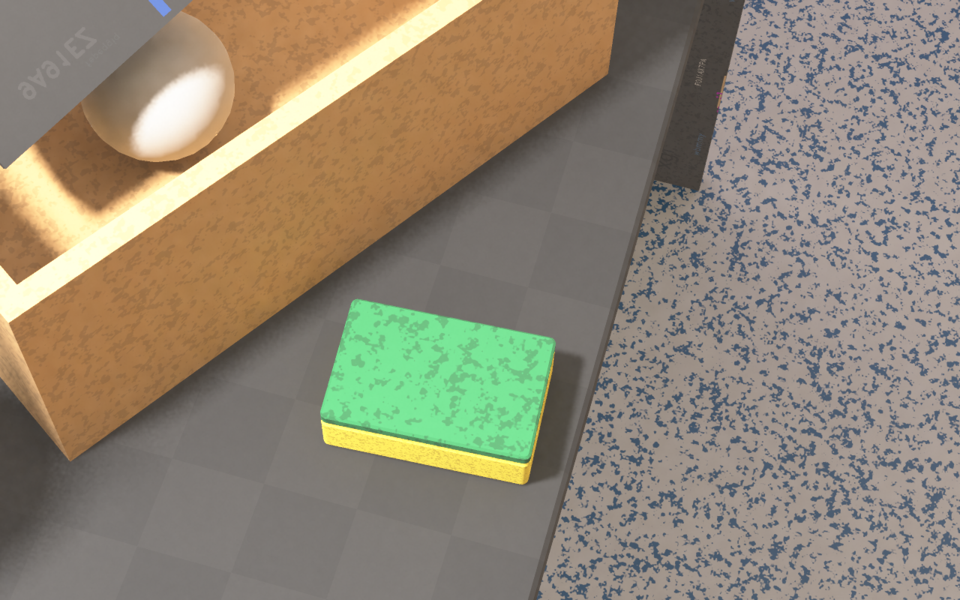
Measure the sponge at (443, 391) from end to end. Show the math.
Real size: about 8.6 cm
Opposite edges: (333, 368), (542, 412)
Size in the image = sqrt((542 - 333)^2 + (412 - 368)^2) = 214 px
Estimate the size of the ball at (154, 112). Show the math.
Real size: about 6.3 cm
Opposite edges: (115, 148), (225, 49)
Size in the image = sqrt((225 - 115)^2 + (148 - 49)^2) = 148 px
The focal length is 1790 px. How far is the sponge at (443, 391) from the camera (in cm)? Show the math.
Distance = focal length * real size / size in the image = 1790 * 8.6 / 214 = 71.9 cm
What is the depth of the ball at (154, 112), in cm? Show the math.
Distance = focal length * real size / size in the image = 1790 * 6.3 / 148 = 76.2 cm
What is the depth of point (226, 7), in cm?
83.8
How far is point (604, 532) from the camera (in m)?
1.683
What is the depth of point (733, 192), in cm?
186.8
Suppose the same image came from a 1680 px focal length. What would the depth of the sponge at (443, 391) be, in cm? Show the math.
Distance = focal length * real size / size in the image = 1680 * 8.6 / 214 = 67.5 cm
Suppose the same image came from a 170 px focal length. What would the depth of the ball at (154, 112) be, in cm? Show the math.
Distance = focal length * real size / size in the image = 170 * 6.3 / 148 = 7.2 cm
